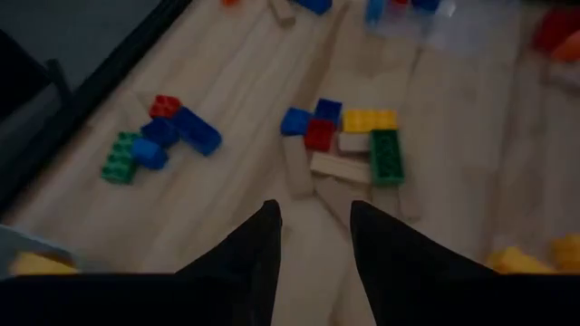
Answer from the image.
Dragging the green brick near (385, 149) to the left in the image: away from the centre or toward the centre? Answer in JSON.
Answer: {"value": "toward the centre"}
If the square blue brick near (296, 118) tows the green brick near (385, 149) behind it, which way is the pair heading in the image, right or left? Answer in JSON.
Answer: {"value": "left"}
